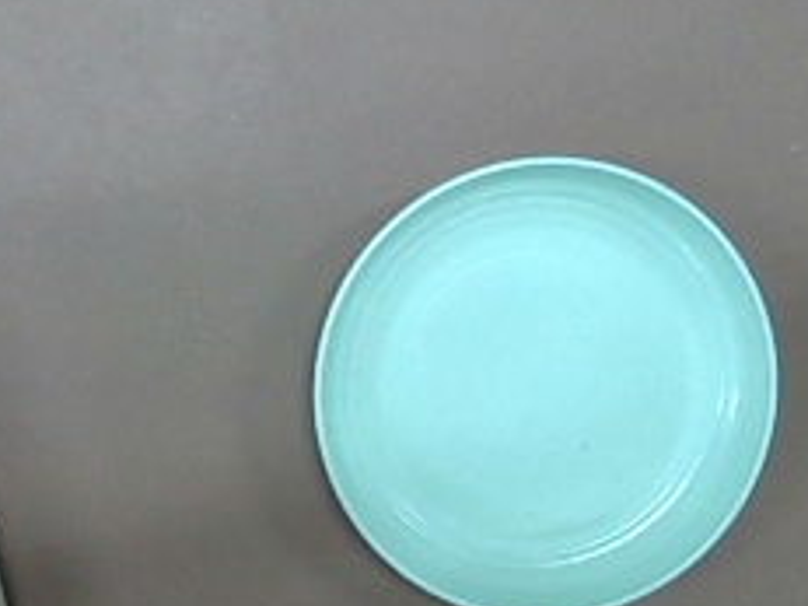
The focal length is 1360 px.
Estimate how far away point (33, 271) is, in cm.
59.0
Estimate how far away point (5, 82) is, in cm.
58.2
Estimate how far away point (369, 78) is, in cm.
58.4
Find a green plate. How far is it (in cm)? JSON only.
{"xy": [547, 359], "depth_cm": 59.0}
